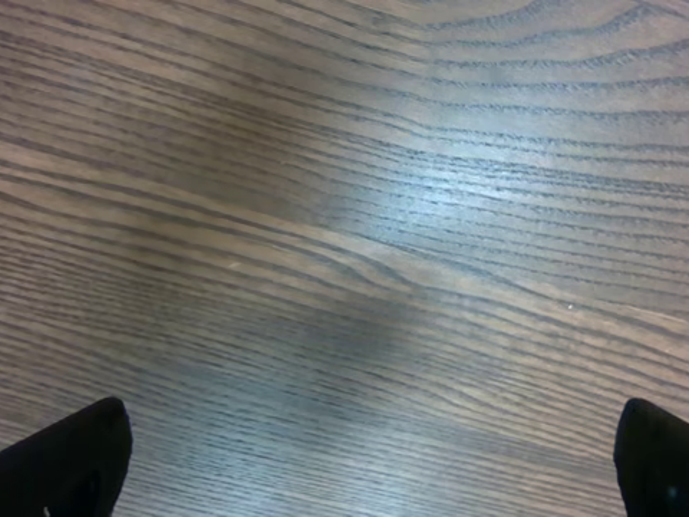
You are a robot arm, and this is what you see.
The distance between the camera and the point at x=171, y=457 comes out to 8 inches.
The point at x=498, y=198 lies at roughly 8 inches from the camera.
A straight line from the point at x=528, y=188 to the point at x=171, y=457 would be 8 inches long.
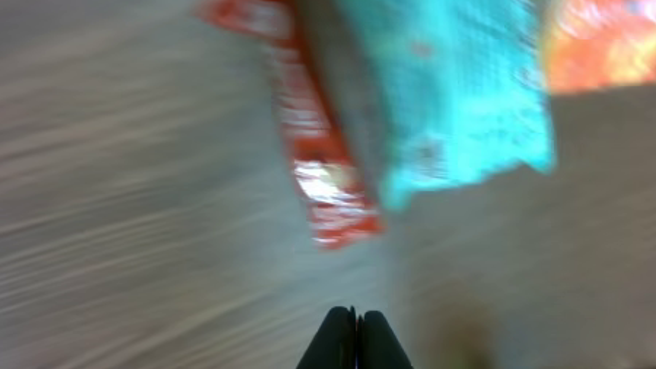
The distance between the camera and the point at x=487, y=325 comes out to 12 inches.
The point at x=578, y=193 lies at roughly 10 inches from the camera.
A straight line from the point at x=89, y=228 to the point at x=158, y=121 would be 3 inches long.
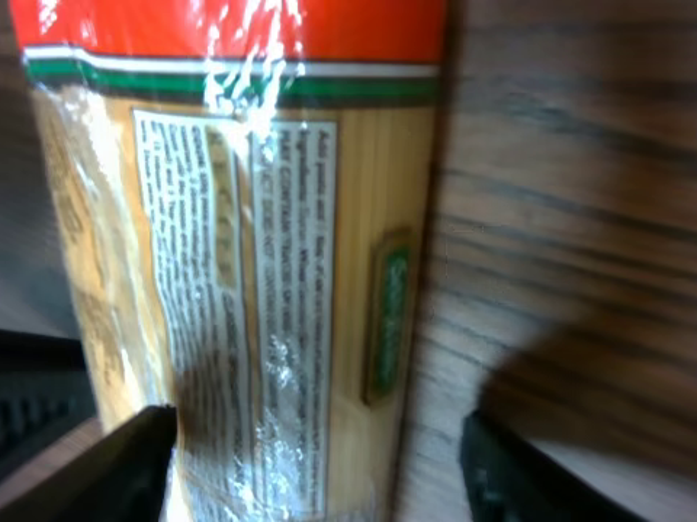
The distance between the camera and the point at x=336, y=213 comes out to 3 inches.
The point at x=222, y=300 lies at roughly 3 inches from the camera.
A straight line from the point at x=90, y=393 to the point at x=369, y=103 would be 5 inches long.
